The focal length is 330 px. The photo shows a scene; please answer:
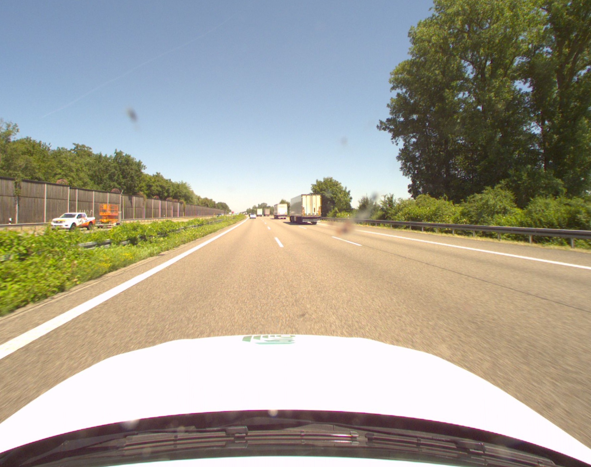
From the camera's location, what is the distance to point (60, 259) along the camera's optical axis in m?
7.44

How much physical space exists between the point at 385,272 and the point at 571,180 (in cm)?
5135

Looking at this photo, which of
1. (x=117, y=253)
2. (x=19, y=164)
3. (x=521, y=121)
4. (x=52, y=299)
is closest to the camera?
(x=52, y=299)

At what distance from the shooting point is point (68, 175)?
47.5 metres

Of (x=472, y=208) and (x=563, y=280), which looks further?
(x=472, y=208)

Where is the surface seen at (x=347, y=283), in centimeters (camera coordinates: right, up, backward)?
(106, -103, -716)

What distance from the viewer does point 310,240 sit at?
1853cm

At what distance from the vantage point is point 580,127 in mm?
41376

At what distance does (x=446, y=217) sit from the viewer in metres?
24.1

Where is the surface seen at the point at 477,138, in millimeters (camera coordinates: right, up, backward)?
(25775, 13537, -49036)

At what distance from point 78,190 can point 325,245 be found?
43765mm

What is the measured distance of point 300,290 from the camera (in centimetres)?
650

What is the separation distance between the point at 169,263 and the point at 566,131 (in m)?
54.8

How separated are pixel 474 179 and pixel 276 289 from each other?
5250 cm

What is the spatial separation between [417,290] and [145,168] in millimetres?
72393

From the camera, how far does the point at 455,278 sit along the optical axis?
779cm

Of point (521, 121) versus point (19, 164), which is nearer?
point (19, 164)

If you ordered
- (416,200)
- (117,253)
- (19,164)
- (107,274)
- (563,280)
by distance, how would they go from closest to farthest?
(563,280)
(107,274)
(117,253)
(416,200)
(19,164)

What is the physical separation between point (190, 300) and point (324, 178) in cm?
6714

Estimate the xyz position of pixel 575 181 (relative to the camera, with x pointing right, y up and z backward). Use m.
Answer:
(35.36, 6.74, -45.09)

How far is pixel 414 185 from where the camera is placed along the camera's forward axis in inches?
2522

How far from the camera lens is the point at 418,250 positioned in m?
13.1

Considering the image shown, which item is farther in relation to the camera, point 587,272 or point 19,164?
point 19,164
